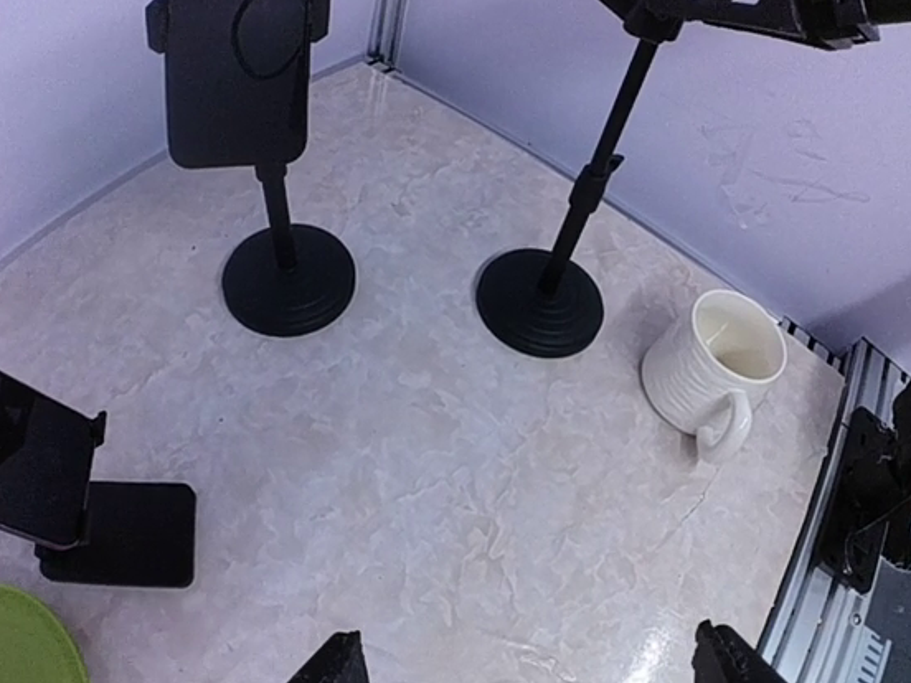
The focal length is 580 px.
<question>To move the white cup to the centre of the picture, should it be slid left or right?</question>
<answer>left</answer>
<question>Swinging the camera left or right: which one points it more away from the white cup?</question>
<answer>left</answer>
